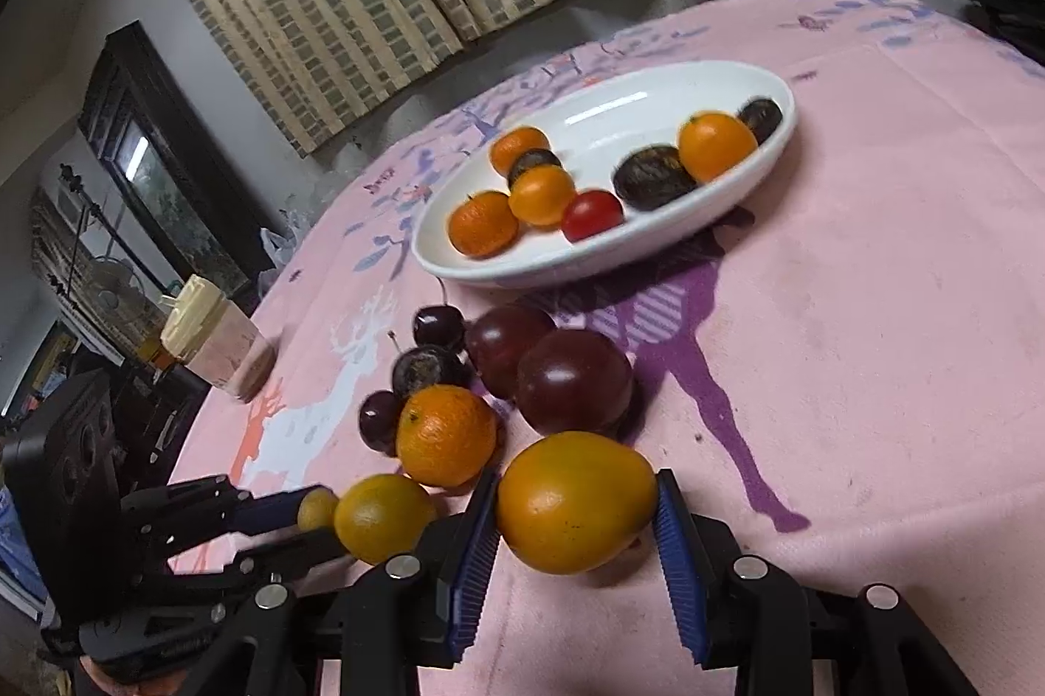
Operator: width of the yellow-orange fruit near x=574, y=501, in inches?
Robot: Roughly 1.6 in.
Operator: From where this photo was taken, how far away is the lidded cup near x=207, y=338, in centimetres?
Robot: Roughly 31.0 cm from the viewpoint.
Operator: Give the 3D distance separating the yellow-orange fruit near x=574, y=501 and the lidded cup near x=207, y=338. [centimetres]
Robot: They're about 40.0 cm apart.
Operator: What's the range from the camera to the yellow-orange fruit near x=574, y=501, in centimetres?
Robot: 10.0 cm or so.
